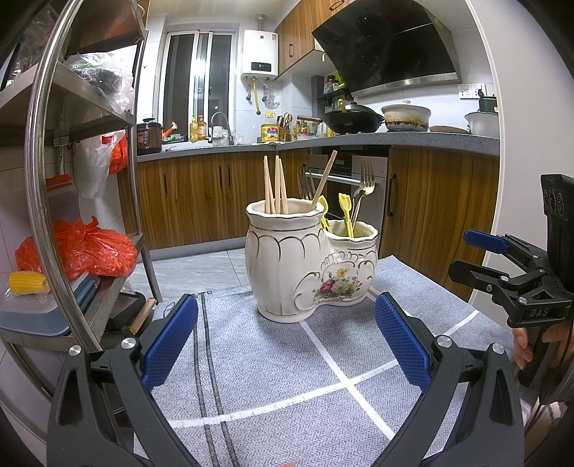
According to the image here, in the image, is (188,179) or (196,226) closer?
(188,179)

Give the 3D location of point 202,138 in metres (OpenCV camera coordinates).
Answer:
(-0.763, -0.899, 1.821)

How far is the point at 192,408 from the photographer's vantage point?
0.132 meters

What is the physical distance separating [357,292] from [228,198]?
1428 mm

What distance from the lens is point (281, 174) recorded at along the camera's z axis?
27.2 centimetres

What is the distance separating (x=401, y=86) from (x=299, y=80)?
1.086 m

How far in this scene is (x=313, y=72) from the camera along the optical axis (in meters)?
1.582

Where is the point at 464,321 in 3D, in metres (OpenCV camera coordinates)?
(0.247, 0.117, 0.209)

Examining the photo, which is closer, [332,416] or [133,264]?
[332,416]

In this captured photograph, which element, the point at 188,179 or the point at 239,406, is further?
the point at 188,179

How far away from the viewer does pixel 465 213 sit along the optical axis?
437 mm

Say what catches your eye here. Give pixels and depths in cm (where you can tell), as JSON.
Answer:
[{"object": "grey cloth", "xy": [272, 362], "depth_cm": 19.3}, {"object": "white ceramic double utensil holder", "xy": [308, 265], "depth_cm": 22.0}, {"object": "steel shelf rack", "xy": [38, 201]}]

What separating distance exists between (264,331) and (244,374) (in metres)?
0.066

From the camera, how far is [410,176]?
600 millimetres

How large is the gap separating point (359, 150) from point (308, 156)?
1.346 ft

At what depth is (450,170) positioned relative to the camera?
45.7 cm

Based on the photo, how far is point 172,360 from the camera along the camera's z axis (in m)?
0.072

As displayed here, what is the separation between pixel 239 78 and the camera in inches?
68.66
